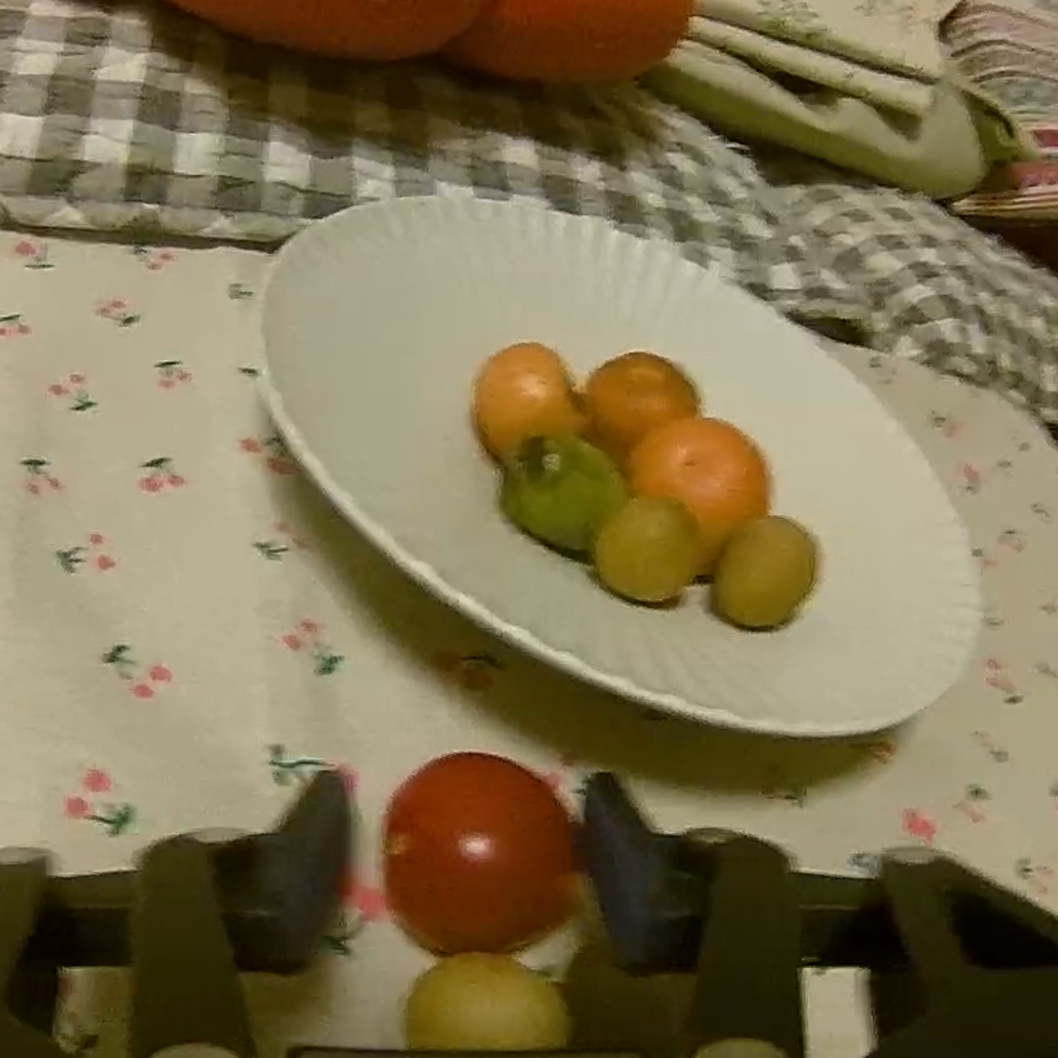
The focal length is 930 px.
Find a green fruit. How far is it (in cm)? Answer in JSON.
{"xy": [558, 488], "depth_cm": 22.7}
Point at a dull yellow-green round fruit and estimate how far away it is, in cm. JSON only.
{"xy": [767, 567], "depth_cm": 21.6}
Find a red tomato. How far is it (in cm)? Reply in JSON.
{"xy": [475, 838], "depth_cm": 15.2}
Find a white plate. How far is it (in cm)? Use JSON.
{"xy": [385, 302], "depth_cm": 25.6}
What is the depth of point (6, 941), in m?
0.08
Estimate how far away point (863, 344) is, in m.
0.38
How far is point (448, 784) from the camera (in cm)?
15.9
